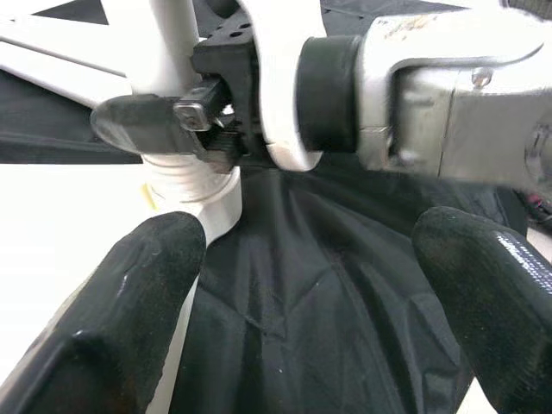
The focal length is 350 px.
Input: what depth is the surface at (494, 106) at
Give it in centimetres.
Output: Looks like 9.3cm.
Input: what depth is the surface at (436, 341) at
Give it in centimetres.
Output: Looks like 15.7cm.
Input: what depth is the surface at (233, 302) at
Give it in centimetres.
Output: Looks like 17.4cm.
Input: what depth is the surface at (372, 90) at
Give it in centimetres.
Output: Looks like 10.3cm.
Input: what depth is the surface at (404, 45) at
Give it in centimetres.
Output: Looks like 9.9cm.
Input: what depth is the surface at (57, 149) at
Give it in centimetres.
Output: Looks like 24.5cm.
